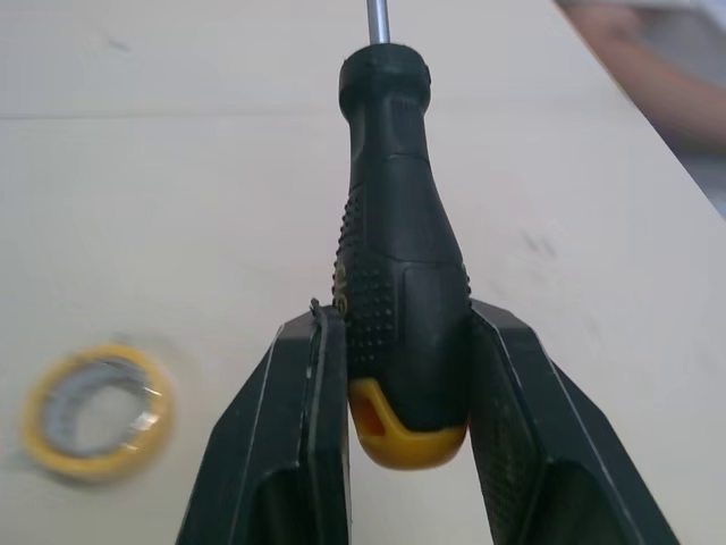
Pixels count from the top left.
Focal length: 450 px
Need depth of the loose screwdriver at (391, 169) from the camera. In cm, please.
approximately 9.0 cm
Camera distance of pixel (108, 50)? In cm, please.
approximately 32.3 cm
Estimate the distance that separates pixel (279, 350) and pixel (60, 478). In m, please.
approximately 0.148 m
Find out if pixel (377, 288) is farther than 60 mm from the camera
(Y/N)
Y
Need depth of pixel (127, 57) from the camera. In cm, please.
approximately 32.0 cm
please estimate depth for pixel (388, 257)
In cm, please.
approximately 8.2 cm
